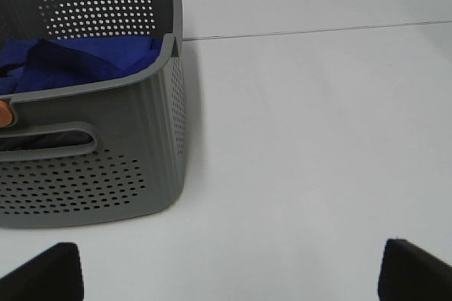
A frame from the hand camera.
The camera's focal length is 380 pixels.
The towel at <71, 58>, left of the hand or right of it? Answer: Left.
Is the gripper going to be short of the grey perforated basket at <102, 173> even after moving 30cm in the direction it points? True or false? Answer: False.
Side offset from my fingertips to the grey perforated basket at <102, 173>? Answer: Left by 4.7in.
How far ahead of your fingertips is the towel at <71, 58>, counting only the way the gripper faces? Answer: Approximately 14.8in.
